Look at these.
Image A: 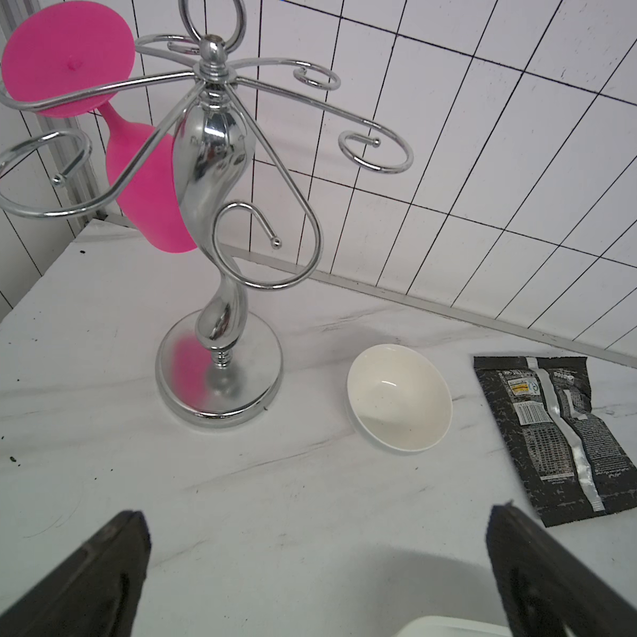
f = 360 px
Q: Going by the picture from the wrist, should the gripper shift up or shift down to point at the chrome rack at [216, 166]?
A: up
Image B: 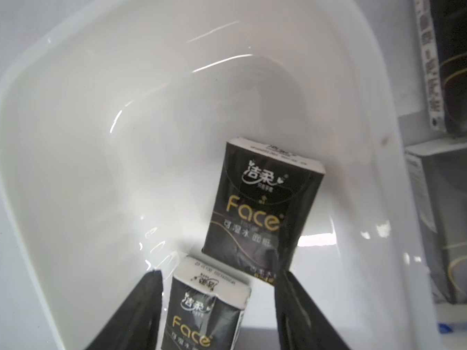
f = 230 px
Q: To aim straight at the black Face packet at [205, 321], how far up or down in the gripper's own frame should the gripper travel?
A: down: 2.2 inches
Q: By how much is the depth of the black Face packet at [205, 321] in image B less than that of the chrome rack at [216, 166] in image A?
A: 3.5 inches
